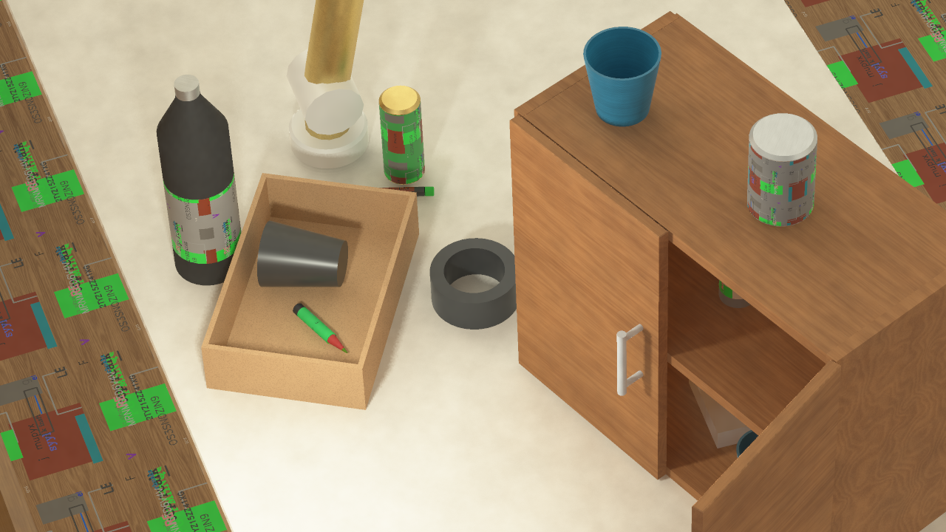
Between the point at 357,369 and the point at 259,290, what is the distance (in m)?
0.248

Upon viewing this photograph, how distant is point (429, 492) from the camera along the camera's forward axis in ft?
13.680

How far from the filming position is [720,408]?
4186mm

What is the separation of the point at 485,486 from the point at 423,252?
0.393m

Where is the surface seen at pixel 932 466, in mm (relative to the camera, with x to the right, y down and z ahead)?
(527, 230, 4029)

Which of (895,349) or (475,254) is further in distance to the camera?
(475,254)

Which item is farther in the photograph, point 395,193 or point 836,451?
point 395,193

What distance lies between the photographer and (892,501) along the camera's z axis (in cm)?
400.9

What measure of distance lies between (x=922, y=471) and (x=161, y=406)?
175.7 centimetres

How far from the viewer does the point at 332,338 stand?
432.1 cm

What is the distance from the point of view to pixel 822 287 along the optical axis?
3.801 m

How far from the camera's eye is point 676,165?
12.913ft

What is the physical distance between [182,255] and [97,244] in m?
1.343

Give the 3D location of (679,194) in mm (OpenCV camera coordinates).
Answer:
(230, -79, 3904)

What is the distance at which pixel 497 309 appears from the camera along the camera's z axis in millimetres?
4329

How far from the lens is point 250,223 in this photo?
14.378 ft

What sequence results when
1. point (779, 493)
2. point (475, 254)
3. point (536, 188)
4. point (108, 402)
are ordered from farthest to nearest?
point (108, 402), point (475, 254), point (536, 188), point (779, 493)
